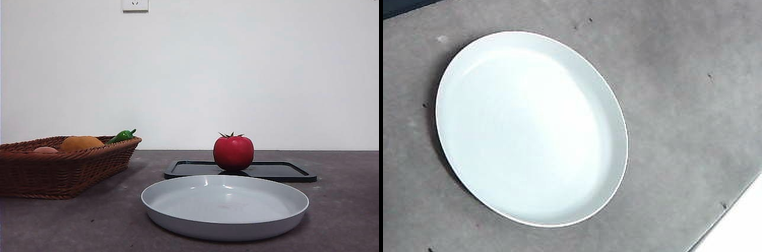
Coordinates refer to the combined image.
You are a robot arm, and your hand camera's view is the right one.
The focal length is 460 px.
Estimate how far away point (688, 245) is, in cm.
46.9
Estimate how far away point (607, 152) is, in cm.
45.1
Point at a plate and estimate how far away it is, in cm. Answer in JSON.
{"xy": [463, 90], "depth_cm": 40.3}
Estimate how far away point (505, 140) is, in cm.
40.8
